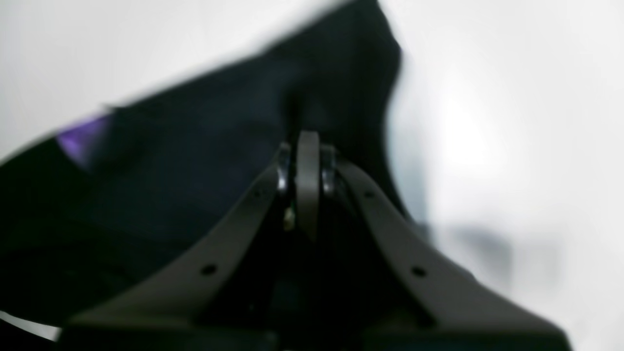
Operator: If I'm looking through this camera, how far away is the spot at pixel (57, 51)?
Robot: 25.1 centimetres
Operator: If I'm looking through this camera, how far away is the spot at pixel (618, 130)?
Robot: 11.9 centimetres
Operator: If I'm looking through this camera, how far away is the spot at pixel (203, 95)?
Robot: 18.1 centimetres
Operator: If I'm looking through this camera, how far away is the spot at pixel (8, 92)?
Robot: 28.0 centimetres
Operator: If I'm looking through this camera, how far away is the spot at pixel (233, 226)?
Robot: 7.2 centimetres
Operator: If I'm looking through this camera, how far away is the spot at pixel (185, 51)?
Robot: 19.8 centimetres
